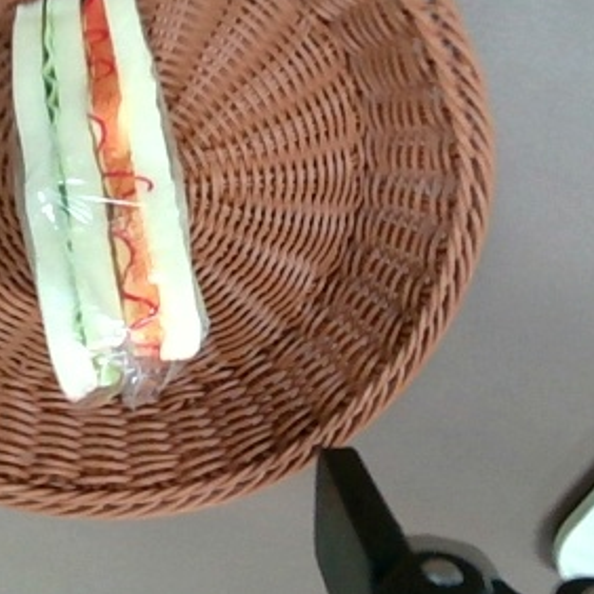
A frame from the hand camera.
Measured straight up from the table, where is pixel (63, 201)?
around 0.086 m
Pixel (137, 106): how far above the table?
around 0.069 m
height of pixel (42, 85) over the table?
around 0.054 m
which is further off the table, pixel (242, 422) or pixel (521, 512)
pixel (242, 422)
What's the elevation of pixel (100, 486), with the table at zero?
around 0.048 m
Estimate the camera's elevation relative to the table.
around 0.346 m
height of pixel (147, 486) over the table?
around 0.050 m
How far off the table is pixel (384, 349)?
around 0.049 m
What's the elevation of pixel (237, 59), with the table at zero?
around 0.016 m
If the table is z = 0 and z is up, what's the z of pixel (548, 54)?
around 0.000 m
